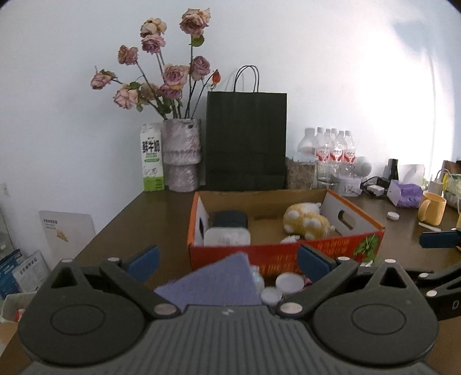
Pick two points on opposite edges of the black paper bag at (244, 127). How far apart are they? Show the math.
Physical size ≈ 24.7 cm
Edge pixels: (206, 127), (285, 128)
Apparent size = √((285 - 206)² + (128 - 127)²) = 79 px
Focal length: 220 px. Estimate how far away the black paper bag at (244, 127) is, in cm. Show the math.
Depth = focal length × physical size / apparent size = 220 × 24.7 / 79 = 68.8 cm
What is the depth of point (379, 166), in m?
0.776
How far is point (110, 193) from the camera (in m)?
0.829
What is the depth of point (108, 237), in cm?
41.5
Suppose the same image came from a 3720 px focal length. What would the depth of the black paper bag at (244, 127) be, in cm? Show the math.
Depth = focal length × physical size / apparent size = 3720 × 24.7 / 79 = 1163.1 cm
